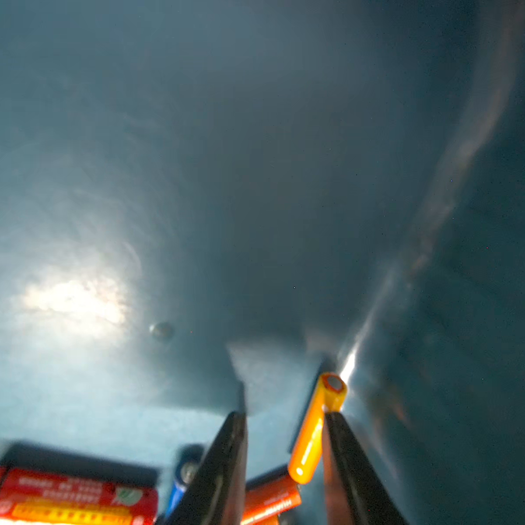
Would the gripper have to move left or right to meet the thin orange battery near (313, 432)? Right.
